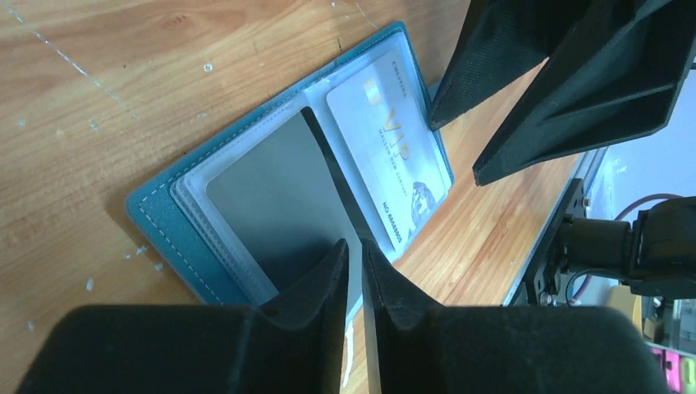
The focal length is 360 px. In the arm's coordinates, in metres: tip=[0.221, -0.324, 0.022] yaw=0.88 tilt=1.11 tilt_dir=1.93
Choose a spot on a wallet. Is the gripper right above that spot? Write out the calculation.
Wallet: pixel (325, 170)
Where the gripper would land: (327, 241)
Error right in the image ~ -0.013 m
Error up in the image ~ 0.030 m
Image right, in the arm's axes = (cos(yaw), sin(yaw)) = (cos(0.88), sin(0.88)) = (0.637, 0.771)
Image up, in the arm's axes = (-sin(yaw), cos(yaw)) = (-0.771, 0.637)
Move = error right * image right + error up * image up = -0.013 * (0.637, 0.771) + 0.030 * (-0.771, 0.637) = (-0.031, 0.009) m
Goal = tip + move = (0.221, -0.324) + (-0.031, 0.009) = (0.190, -0.315) m
Length of the move = sqrt((-0.031)**2 + 0.009**2) = 0.032 m
Lined up (within 0.02 m)? 0.032 >= 0.02, so no
